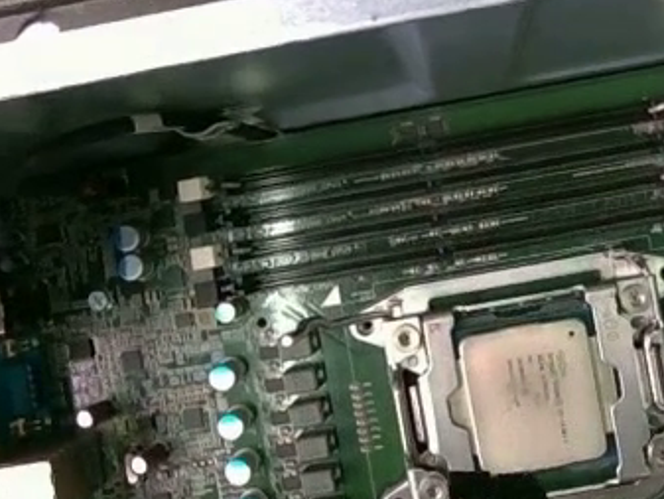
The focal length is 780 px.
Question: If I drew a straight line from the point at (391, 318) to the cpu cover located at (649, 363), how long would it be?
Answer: 7.8 cm

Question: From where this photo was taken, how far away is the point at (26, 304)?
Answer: 25.2 cm

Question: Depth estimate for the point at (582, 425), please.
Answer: 22.7 cm

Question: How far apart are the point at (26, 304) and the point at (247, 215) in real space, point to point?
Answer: 7.2 cm

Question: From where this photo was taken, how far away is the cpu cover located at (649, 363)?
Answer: 22.4 cm

